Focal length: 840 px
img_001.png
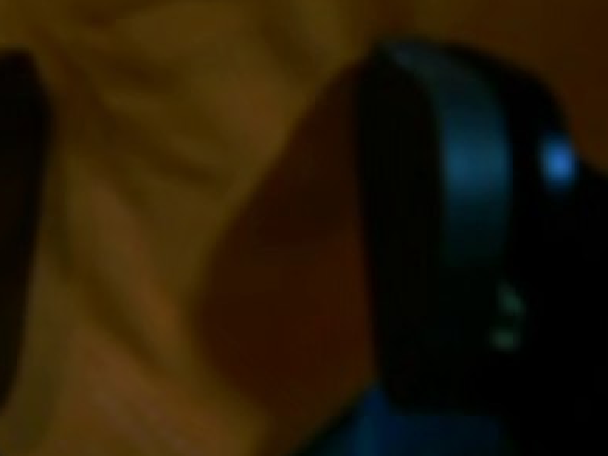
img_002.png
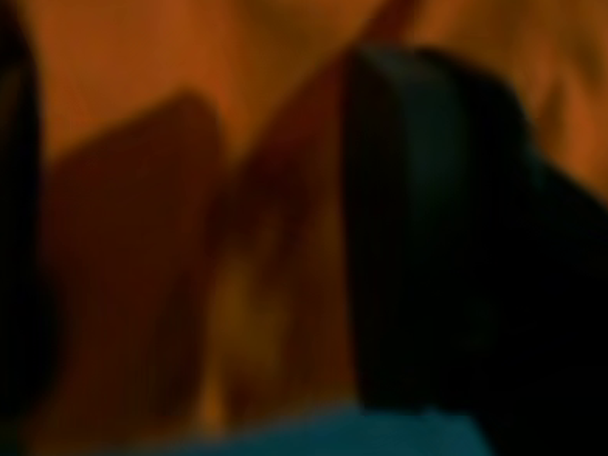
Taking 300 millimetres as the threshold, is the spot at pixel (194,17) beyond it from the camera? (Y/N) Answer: N
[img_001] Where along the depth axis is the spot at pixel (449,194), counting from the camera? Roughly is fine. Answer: about 76 millimetres
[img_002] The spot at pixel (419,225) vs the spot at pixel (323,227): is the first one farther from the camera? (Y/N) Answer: N
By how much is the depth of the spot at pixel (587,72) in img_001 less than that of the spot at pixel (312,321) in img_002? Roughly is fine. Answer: 34 millimetres
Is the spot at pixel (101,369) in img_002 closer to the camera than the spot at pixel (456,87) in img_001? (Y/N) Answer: N
